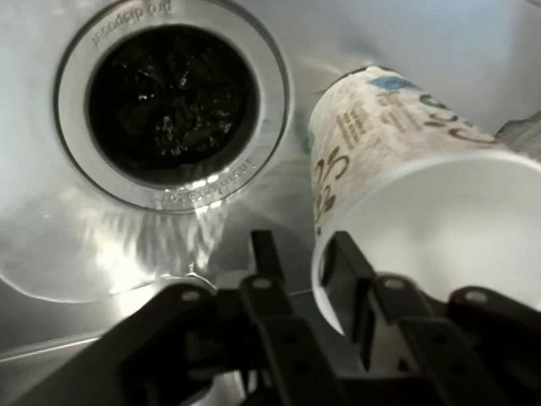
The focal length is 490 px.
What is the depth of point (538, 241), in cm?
16.7
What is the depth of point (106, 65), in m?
0.239
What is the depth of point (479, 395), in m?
0.080
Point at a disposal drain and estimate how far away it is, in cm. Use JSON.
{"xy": [172, 93], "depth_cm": 25.7}
